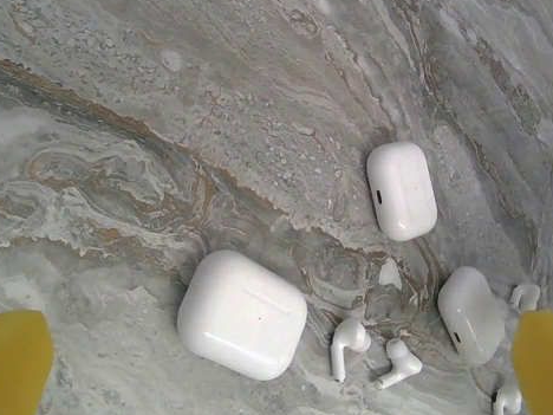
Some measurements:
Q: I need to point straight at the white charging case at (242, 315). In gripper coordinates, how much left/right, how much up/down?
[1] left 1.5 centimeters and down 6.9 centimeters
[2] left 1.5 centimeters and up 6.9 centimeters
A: 1
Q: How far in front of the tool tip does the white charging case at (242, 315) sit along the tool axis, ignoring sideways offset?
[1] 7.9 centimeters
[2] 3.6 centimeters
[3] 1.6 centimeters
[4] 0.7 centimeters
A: 1
